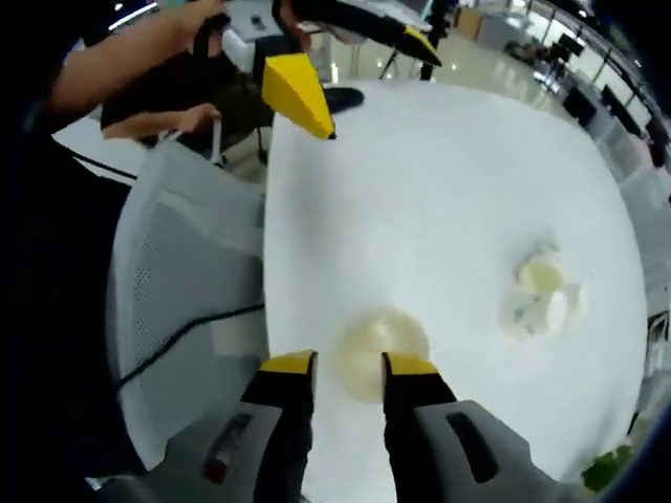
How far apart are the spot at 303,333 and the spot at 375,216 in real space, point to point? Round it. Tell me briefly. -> approx 7 inches
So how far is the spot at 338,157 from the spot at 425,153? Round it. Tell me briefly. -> I'd say 5 inches.
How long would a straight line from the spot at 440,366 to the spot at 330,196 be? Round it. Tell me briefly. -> The distance is about 10 inches.
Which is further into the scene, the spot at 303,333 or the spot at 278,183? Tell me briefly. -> The spot at 278,183, it's more distant.
